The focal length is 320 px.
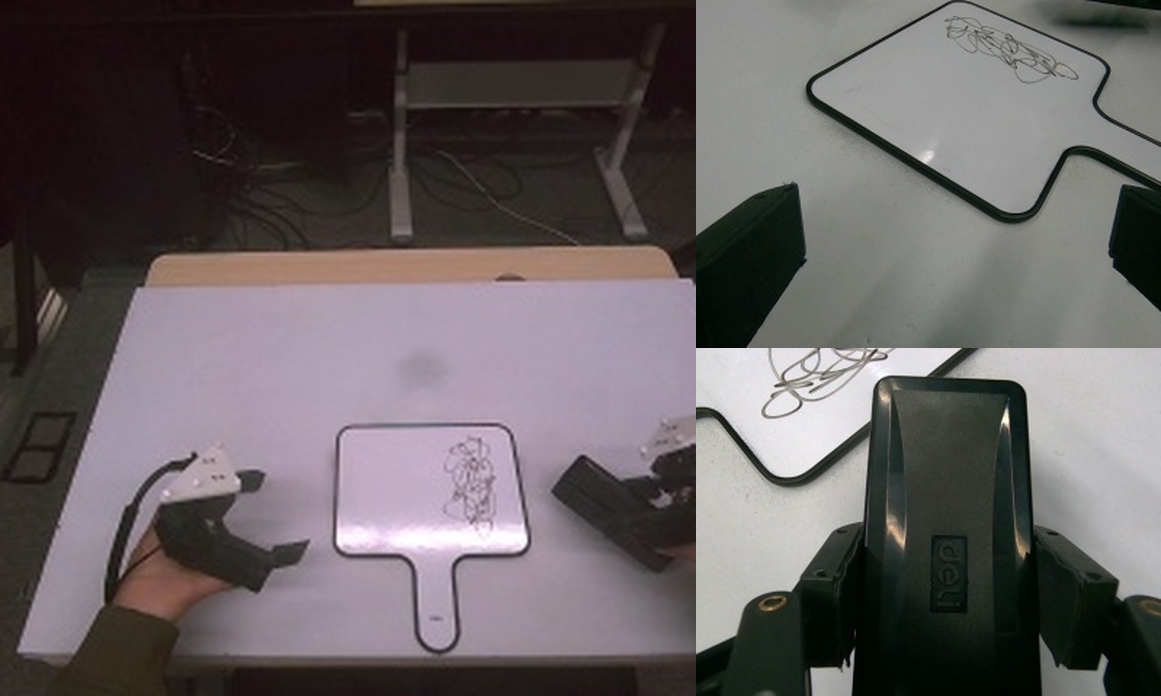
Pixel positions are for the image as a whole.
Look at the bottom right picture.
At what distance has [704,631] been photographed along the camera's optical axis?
139 millimetres

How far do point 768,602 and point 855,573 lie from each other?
20 millimetres

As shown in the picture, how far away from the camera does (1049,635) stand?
0.245 feet

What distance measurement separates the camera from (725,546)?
14.9cm

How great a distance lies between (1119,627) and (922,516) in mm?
47

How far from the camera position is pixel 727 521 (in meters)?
0.15

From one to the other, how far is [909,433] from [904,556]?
3.2cm

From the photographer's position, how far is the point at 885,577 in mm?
75

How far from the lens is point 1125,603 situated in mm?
64

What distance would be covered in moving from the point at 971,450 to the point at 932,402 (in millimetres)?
17

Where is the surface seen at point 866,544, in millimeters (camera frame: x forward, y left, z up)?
(78, 15, -6)

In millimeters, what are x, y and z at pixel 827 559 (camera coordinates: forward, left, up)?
(69, 23, -8)

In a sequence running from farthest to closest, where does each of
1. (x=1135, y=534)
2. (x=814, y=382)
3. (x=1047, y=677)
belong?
1. (x=814, y=382)
2. (x=1135, y=534)
3. (x=1047, y=677)

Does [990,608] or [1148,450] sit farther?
[1148,450]

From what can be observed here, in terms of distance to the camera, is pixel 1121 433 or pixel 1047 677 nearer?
pixel 1047 677

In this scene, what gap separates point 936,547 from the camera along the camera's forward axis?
0.08 m

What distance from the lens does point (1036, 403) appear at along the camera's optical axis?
0.537ft
